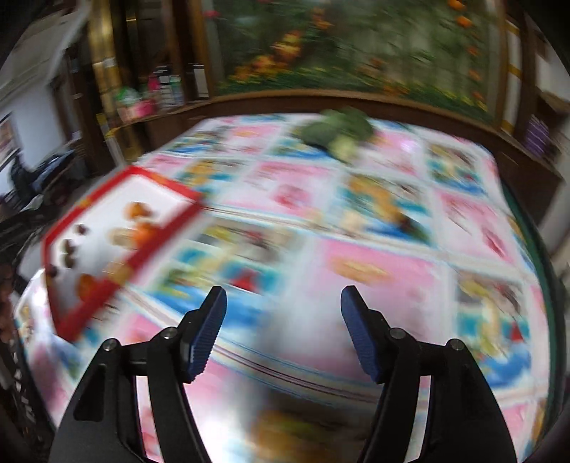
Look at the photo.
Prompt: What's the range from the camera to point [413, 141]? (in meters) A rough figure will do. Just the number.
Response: 0.34

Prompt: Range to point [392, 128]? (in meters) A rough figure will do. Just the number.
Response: 0.36

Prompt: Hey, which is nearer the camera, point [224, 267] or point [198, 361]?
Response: point [198, 361]

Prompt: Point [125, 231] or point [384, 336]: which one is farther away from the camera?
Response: point [125, 231]

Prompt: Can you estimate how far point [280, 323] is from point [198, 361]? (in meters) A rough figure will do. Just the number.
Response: 0.10

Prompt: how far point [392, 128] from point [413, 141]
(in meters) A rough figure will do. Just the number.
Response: 0.05

